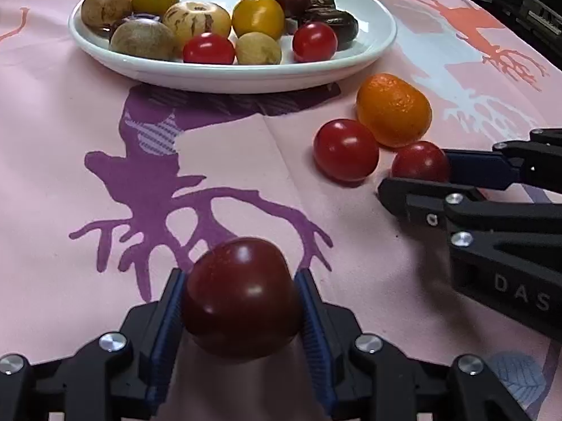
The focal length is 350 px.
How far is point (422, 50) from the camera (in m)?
0.266
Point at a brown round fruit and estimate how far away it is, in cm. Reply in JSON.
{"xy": [105, 6], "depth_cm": 21.4}
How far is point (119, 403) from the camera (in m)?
0.063
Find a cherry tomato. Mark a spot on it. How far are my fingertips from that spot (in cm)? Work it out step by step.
Where the fingertips would meet: at (238, 279), depth ≈ 13.1 cm
Cherry tomato: at (345, 147), depth ≈ 15.3 cm
Ahead = object depth - fingertip depth = 15.3 - 13.1 = 2.2 cm
Right of the fingertips ≈ 4.9 cm
Down from the fingertips ≈ -5.3 cm
Distance = √(ahead² + right² + down²) = √(2.2² + 4.9² + (-5.3)²) = 7.5 cm
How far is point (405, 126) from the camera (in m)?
0.167
